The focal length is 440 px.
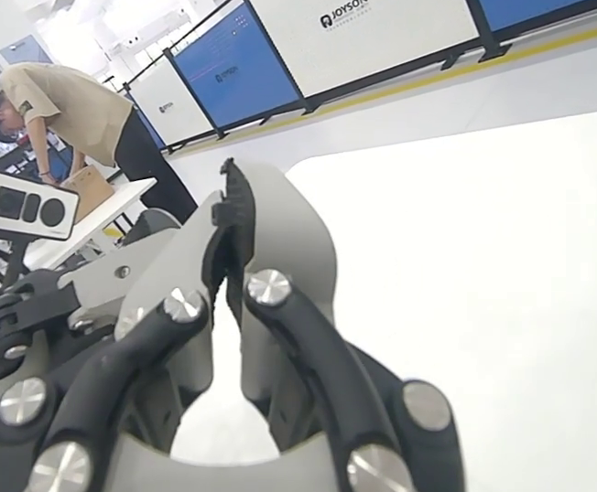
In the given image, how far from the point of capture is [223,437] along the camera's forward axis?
0.349 m

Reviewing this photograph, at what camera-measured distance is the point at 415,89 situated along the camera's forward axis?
245.1 centimetres

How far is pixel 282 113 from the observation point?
3497 millimetres

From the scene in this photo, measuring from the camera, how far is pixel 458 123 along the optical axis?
6.325ft

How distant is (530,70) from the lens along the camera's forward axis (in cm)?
194.7

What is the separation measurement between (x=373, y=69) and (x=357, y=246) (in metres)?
2.560

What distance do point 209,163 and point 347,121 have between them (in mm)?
1362

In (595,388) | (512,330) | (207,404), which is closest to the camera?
(595,388)

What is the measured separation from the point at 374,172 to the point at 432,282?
24.3 cm

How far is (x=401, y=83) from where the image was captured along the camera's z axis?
260.5 cm

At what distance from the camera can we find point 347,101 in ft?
9.449

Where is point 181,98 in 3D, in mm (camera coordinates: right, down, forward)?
(-1124, -1466, 3815)

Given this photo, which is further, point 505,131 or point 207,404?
point 505,131

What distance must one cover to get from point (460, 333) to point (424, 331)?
0.083 ft

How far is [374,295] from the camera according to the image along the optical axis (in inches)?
15.62

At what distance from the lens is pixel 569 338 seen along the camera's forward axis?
0.940 feet

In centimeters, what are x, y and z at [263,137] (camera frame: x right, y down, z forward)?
(-27.4, -89.1, 327.4)

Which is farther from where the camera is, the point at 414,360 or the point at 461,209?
the point at 461,209

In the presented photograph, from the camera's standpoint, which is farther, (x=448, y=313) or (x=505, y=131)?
(x=505, y=131)

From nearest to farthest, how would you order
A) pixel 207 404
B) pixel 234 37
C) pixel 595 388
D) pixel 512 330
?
pixel 595 388
pixel 512 330
pixel 207 404
pixel 234 37

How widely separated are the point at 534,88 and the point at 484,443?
195.6cm

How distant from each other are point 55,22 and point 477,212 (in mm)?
6290

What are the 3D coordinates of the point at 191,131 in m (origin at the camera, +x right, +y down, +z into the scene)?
(-1.098, -1.221, 4.135)
